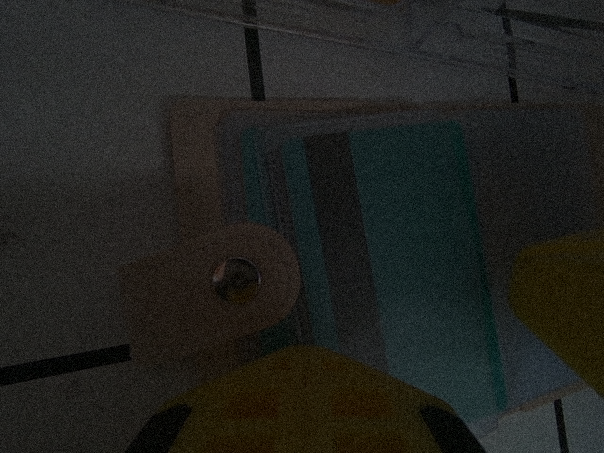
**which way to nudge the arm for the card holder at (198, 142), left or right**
That's left.

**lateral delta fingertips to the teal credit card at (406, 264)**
My estimate is 2.8cm to the right.

